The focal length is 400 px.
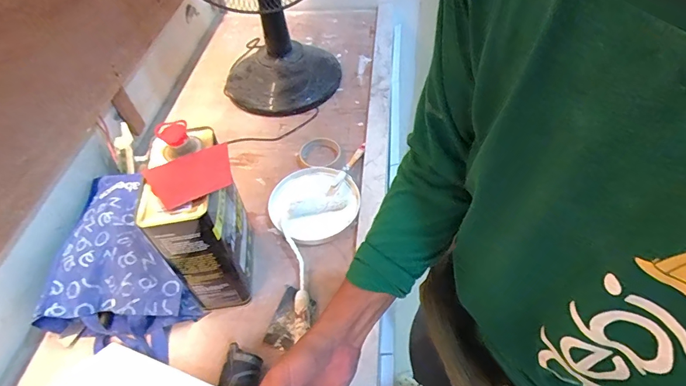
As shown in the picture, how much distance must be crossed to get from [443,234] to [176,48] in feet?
2.99

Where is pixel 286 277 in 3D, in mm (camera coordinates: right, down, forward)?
(-98, 146, 694)

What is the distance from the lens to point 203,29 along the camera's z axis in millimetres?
1204

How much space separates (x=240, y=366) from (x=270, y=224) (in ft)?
0.93

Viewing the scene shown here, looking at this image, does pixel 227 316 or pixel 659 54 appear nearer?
pixel 659 54

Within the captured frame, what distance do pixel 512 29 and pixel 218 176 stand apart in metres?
0.39

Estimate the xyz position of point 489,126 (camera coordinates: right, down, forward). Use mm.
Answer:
(112, -51, 309)

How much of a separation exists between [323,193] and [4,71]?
0.52 metres

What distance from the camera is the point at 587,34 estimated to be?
0.662 feet

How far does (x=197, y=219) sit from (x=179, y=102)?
66.1 centimetres

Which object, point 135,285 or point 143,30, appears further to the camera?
point 143,30

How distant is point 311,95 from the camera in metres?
0.97

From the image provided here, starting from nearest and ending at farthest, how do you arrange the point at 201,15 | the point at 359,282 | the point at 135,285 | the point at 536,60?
the point at 536,60 < the point at 359,282 < the point at 135,285 < the point at 201,15

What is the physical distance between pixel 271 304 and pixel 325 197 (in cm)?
22.3

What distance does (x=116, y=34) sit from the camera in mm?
773

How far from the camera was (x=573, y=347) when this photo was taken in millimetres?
312

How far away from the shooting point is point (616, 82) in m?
0.20

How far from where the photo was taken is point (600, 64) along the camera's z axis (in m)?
0.20

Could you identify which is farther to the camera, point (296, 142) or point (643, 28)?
point (296, 142)

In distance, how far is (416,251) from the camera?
46.6cm

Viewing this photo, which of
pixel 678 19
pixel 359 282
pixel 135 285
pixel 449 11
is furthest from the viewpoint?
pixel 135 285

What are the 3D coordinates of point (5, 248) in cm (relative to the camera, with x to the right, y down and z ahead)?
(-48.4, 7.9, 57.7)

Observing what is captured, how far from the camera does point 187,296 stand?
64.9 cm
